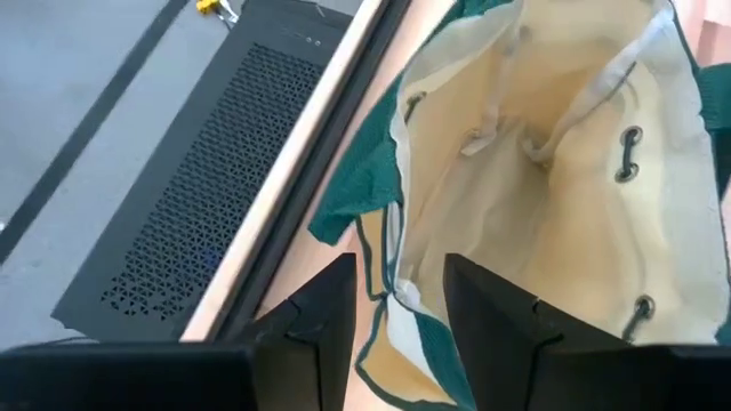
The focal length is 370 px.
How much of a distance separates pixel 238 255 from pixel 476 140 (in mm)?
198

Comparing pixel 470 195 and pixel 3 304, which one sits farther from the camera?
pixel 3 304

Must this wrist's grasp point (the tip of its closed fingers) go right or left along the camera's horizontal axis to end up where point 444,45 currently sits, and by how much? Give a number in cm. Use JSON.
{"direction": "right", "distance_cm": 2.2}

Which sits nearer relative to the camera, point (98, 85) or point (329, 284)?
point (329, 284)

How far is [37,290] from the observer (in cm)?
107.8

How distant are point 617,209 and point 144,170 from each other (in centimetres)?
50.1

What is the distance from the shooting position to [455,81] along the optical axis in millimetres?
191

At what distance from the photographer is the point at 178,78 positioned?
1.287 m

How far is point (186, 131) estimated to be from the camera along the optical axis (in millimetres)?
482

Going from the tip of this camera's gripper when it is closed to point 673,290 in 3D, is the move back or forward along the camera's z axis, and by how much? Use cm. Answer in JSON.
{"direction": "forward", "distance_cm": 3.9}

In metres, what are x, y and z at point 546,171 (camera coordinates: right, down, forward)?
(0.135, -0.028, 0.279)

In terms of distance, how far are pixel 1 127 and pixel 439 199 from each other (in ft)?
5.345

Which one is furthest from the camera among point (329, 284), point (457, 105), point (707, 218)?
point (457, 105)

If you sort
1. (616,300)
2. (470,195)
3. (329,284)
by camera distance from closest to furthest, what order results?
1. (329,284)
2. (616,300)
3. (470,195)

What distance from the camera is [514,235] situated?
265 mm

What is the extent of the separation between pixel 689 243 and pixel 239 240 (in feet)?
0.847

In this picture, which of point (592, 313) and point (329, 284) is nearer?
point (329, 284)

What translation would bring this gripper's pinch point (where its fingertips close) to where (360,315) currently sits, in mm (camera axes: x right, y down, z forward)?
(-16, 55, 148)

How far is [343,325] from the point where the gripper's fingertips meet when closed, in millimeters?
32

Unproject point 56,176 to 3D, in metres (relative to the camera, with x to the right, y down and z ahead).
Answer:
(-1.008, -0.105, 1.180)

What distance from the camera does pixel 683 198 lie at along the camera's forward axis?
0.494 ft

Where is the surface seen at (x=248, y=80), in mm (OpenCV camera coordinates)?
(-165, -176, 505)

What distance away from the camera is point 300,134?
0.965 ft

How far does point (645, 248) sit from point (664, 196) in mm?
23

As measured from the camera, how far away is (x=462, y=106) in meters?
0.227

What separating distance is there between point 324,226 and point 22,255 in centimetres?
142.4

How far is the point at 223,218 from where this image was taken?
453mm
